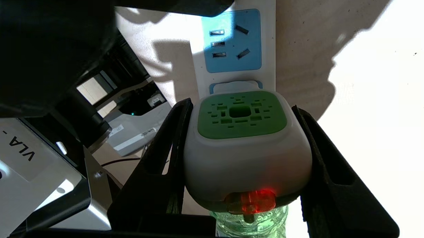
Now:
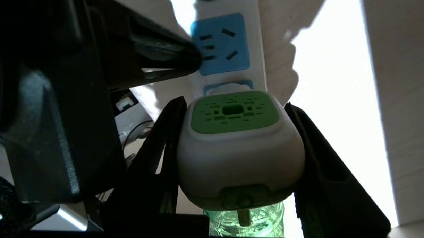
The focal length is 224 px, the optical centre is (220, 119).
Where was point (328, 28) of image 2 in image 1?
out of view
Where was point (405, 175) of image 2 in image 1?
out of view
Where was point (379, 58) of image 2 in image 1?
out of view
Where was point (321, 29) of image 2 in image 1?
out of view
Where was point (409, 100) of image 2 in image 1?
out of view
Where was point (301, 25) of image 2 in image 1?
out of view
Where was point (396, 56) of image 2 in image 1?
out of view
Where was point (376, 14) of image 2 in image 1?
out of view
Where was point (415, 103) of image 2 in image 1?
out of view
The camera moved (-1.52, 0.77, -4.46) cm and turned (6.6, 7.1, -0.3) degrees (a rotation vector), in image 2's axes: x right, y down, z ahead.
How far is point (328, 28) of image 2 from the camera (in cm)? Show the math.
Match in image 1: out of view, so can't triangulate
Estimated depth ≈ 18.2 cm
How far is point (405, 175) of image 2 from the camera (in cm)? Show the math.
Match in image 1: out of view, so can't triangulate
Estimated depth ≈ 24.0 cm
